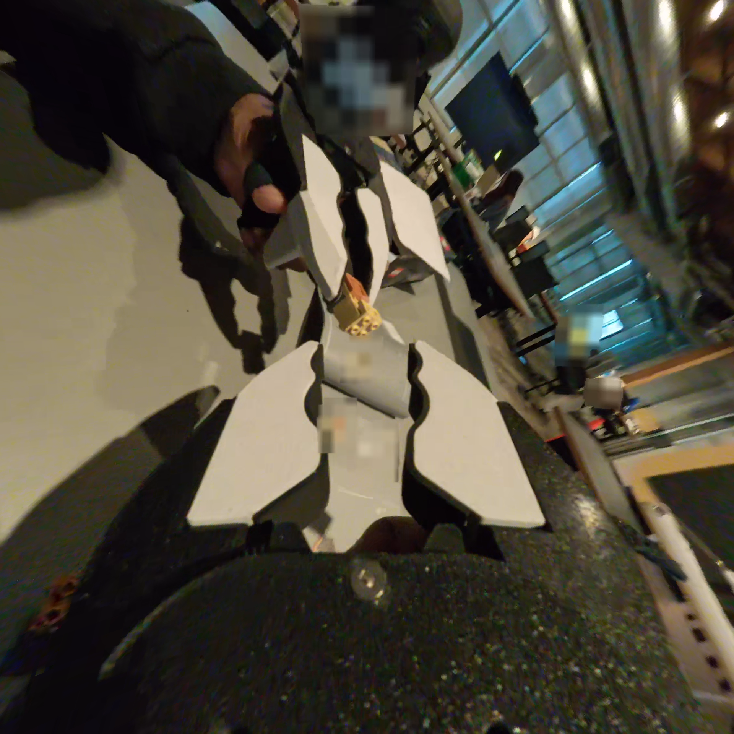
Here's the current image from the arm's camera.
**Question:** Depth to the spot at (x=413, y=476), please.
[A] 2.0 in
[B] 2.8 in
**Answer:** B

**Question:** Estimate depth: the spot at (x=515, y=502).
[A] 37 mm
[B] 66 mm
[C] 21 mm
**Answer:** B

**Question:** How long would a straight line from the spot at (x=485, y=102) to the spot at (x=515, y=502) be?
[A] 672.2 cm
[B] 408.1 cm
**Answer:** A

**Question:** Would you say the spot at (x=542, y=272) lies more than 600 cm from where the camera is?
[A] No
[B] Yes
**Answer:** A

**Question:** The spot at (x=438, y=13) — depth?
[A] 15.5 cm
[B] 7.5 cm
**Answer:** A

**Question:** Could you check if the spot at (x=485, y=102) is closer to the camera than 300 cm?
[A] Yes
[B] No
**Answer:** B

